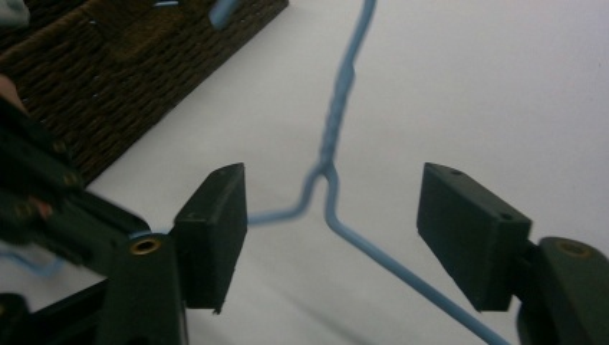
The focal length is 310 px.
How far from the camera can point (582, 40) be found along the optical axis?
0.250 meters

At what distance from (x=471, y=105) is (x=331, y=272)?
0.550 ft

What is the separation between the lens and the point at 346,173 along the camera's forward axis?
9.26 inches

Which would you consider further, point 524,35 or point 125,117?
point 125,117

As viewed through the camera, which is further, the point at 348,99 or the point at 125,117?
the point at 125,117

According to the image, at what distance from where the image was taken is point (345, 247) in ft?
0.664

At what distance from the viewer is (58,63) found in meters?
0.252

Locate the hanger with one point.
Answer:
(338,108)

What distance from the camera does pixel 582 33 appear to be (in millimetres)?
255

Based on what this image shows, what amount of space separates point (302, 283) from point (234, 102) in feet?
0.659

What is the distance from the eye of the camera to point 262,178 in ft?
0.832

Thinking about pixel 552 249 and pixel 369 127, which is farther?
pixel 369 127

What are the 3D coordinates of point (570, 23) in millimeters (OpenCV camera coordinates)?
(228, -126, 265)

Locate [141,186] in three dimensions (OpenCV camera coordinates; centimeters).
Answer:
(-14.9, 1.3, 28.5)

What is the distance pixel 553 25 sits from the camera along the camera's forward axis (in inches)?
10.59

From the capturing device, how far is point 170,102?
1.101 ft

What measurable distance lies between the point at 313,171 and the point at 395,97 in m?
0.098

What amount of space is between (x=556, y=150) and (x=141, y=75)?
13.77 inches
